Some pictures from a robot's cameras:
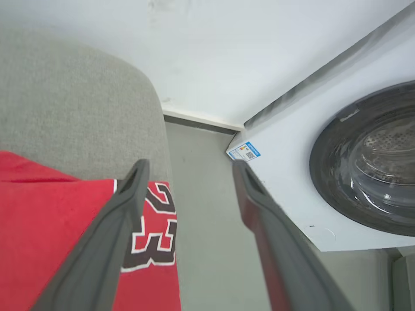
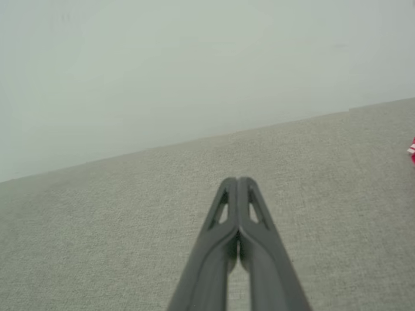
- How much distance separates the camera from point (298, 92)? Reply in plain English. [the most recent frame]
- Close to 25 inches.
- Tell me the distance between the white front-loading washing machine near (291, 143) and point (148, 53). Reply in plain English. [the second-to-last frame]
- Best guess: 19 inches.
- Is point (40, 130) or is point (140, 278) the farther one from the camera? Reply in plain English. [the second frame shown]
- Point (40, 130) is more distant.
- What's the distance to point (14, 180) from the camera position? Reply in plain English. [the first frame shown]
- 6 inches.
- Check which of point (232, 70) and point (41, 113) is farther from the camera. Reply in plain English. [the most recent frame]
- Point (41, 113), I'd say.
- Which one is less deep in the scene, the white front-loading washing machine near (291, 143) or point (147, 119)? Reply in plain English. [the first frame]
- Going with point (147, 119).
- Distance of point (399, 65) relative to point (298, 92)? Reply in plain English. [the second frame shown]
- About 8 inches apart.
